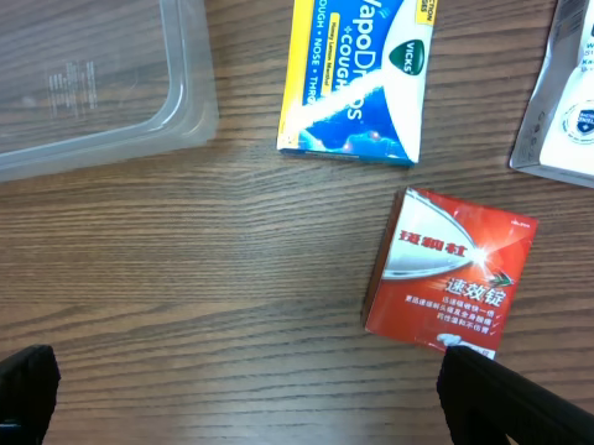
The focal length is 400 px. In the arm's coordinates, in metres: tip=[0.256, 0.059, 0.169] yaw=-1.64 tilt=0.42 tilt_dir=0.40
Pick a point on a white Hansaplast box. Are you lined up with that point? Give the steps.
White Hansaplast box: at (581, 135)
Where the gripper would land: (296, 259)
Gap right in the image: about 0.143 m
Gap up in the image: about 0.073 m
Image right, in the arm's axes = (cos(yaw), sin(yaw)) = (cos(-1.64), sin(-1.64)) = (-0.069, -0.998)
Image up, in the arm's axes = (-sin(yaw), cos(yaw)) = (0.998, -0.069)
Move = gap right * image right + gap up * image up = 0.143 * (-0.069, -0.998) + 0.073 * (0.998, -0.069) = (0.063, -0.148) m
New position = tip + move = (0.256, 0.059) + (0.063, -0.148) = (0.319, -0.089) m
Distance to move = sqrt(0.063^2 + (-0.148)^2) = 0.161 m
Lined up (within 0.02 m)? 0.161 >= 0.02, so no
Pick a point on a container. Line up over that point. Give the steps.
Container: at (66, 87)
Where the gripper would land: (296, 259)
Gap right in the image: about -0.176 m
Gap up in the image: about 0.124 m
Image right, in the arm's axes = (cos(yaw), sin(yaw)) = (cos(-1.64), sin(-1.64)) = (-0.069, -0.998)
Image up, in the arm's axes = (-sin(yaw), cos(yaw)) = (0.998, -0.069)
Move = gap right * image right + gap up * image up = -0.176 * (-0.069, -0.998) + 0.124 * (0.998, -0.069) = (0.136, 0.167) m
New position = tip + move = (0.256, 0.059) + (0.136, 0.167) = (0.392, 0.226) m
Distance to move = sqrt(0.136^2 + 0.167^2) = 0.215 m
Lined up before the move (within 0.02 m)? 0.215 >= 0.02, so no
